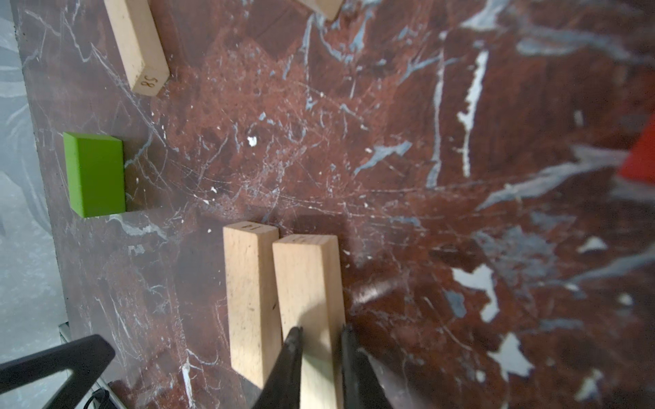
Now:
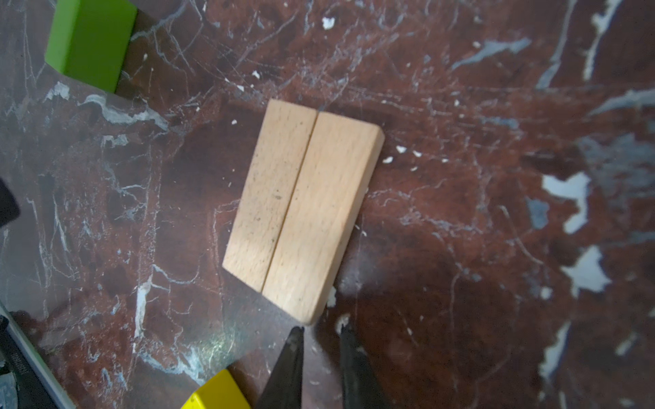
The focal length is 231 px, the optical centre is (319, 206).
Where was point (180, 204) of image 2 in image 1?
[191, 300]
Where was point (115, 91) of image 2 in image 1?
[126, 209]
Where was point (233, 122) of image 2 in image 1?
[209, 230]
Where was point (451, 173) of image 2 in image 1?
[377, 268]
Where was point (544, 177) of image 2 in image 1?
[453, 270]
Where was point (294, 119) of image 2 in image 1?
[244, 243]
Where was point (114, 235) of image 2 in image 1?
[156, 326]
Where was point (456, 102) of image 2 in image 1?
[366, 204]
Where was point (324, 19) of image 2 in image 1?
[249, 138]
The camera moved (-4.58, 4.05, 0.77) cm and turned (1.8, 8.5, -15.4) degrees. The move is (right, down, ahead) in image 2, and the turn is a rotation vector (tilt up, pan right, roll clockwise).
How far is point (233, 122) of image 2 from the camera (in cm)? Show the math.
Same point in image 1: (209, 230)
Lens distortion: small
Without the rotation = (209, 230) rotated by (-1.8, -8.5, 15.4) degrees = (160, 202)
Disparity in y = 202 - 122 = 80 px
Pixels from centre = 202 - 206 = -4 px
Depth = (focal length × move down - pixels from centre × move ahead) / disparity = (231 × 4.05 - (-4) × 0.77) / 80 = (935.55 - (-3.08)) / 80 = 938.63 / 80 = 11.7 cm
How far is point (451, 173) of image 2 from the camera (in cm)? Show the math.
Same point in image 1: (377, 268)
Lens distortion: small
Without the rotation = (377, 268) rotated by (-1.8, -8.5, 15.4) degrees = (323, 283)
Disparity in x = 323 - 451 = -128 px
Pixels from centre = 323 - 319 = 4 px
Depth = (focal length × move right - pixels from centre × move ahead) / disparity = (231 × (-4.58) - 4 × 0.77) / (-128) = (-1057.98 - 3.08) / (-128) = -1061.06 / (-128) = 8.3 cm
